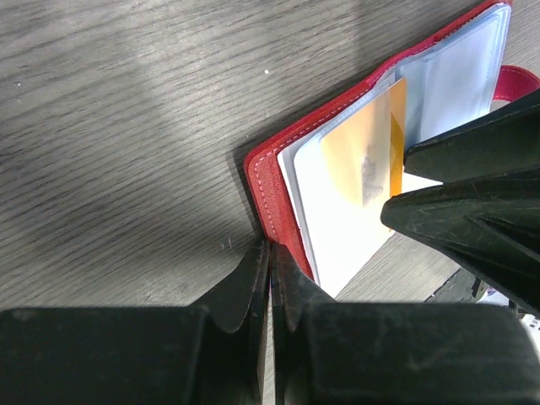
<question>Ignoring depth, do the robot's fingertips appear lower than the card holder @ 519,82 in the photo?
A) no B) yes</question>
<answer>B)</answer>
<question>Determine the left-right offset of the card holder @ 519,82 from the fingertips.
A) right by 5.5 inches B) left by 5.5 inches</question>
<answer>A)</answer>
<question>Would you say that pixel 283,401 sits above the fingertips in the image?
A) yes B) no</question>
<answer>B)</answer>
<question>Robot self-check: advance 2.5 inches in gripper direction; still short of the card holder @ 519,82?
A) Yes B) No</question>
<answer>A)</answer>
